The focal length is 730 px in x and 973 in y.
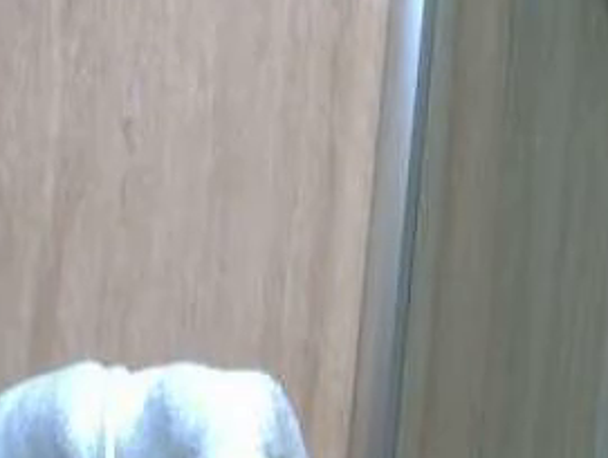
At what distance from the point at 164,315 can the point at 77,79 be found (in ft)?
0.561

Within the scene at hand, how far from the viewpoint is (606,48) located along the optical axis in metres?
0.757

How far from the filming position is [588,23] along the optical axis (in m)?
0.769

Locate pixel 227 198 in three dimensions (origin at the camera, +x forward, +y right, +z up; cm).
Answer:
(67.5, -7.0, 2.1)

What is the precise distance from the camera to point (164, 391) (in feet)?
0.687

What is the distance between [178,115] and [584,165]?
0.399m

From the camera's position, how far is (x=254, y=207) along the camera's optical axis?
70.2 centimetres

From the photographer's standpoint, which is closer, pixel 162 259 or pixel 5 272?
pixel 5 272

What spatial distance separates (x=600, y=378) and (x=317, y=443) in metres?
0.280

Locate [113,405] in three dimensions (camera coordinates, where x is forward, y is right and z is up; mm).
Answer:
(213, -57, -40)

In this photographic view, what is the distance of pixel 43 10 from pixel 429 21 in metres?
0.469

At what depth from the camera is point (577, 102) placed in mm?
766

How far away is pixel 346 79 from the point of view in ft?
2.626

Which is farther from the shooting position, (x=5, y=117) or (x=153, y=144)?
(x=153, y=144)

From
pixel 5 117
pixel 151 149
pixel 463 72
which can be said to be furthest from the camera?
pixel 463 72

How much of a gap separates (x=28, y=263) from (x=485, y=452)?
0.489m

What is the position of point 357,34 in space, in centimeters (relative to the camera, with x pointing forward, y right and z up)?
(81.0, 5.6, 15.6)

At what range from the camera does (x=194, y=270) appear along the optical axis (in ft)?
2.125

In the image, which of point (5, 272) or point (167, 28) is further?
point (167, 28)

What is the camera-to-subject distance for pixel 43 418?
0.720 ft

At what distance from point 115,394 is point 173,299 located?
1.379 feet

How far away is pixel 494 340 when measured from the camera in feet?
2.572

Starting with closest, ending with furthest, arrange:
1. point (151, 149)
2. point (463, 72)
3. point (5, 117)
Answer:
point (5, 117) < point (151, 149) < point (463, 72)
